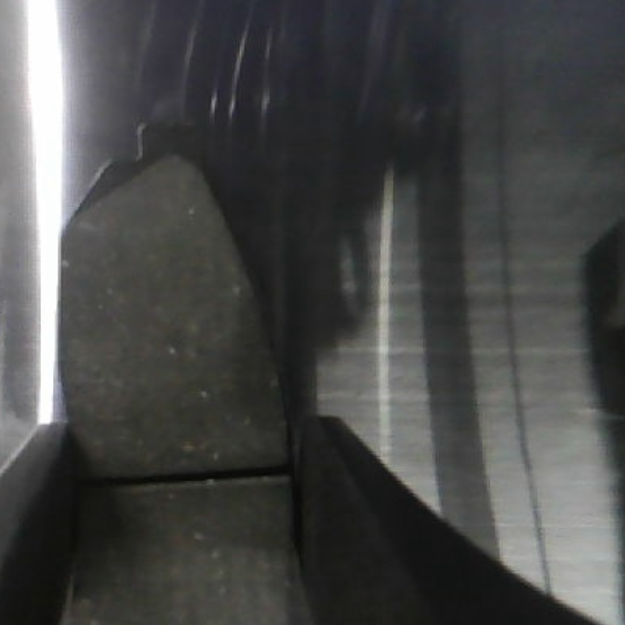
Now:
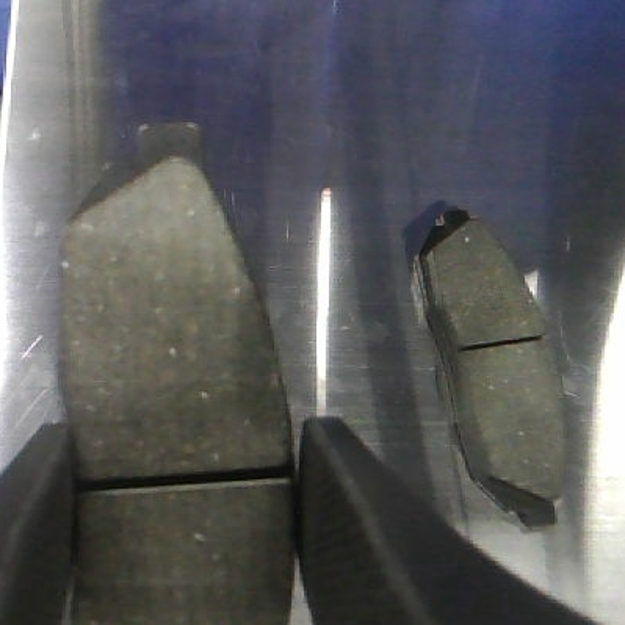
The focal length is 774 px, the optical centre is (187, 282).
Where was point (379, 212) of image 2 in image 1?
[524, 209]
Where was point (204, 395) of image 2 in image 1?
moved
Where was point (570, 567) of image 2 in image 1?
out of view
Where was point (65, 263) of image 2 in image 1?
moved
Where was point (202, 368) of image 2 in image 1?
moved
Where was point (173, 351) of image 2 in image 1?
moved
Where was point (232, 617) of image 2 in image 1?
moved
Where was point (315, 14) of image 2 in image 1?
out of view
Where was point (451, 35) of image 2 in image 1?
out of view
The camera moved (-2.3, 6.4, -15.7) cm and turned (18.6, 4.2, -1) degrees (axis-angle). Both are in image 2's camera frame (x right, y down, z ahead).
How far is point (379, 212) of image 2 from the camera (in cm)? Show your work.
In image 1: (524, 209)
Lens distortion: small
Without the rotation = (524, 209) rotated by (-18.6, -4.2, 1) degrees = (464, 468)
Parallax in y = 468 - 212 = 256 px
Pixels from centre = 468 - 282 = 186 px
Depth = (focal length * move down - pixels from centre * move ahead) / parallax = (774 * 6.4 - 186 * (-15.7)) / 256 = (4953.6 - (-2920.2)) / 256 = 7873.8 / 256 = 30.8 cm
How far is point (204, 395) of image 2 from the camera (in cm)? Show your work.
In image 1: it moved, so can't triangulate
Depth ≈ 12.2 cm
